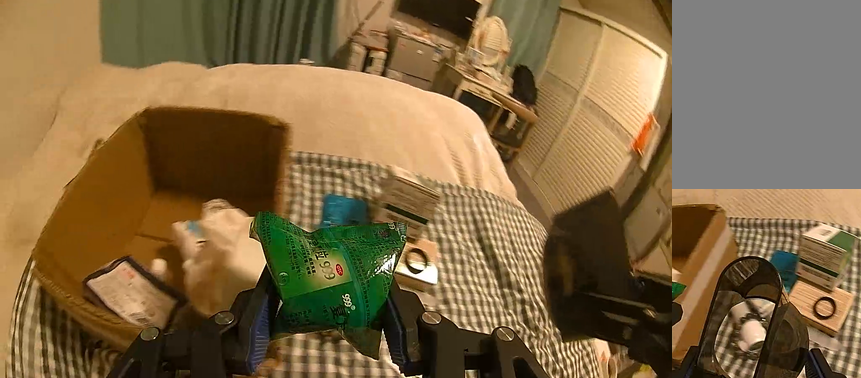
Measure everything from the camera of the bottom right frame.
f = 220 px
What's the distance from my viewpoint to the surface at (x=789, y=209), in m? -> 0.513 metres
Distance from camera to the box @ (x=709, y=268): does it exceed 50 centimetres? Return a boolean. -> false
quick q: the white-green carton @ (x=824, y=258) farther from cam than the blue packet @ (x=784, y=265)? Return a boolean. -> false
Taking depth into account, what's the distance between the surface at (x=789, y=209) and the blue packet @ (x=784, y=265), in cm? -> 16.0 centimetres
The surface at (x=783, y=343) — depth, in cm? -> 11.0 centimetres
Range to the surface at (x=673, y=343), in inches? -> 11.1 inches
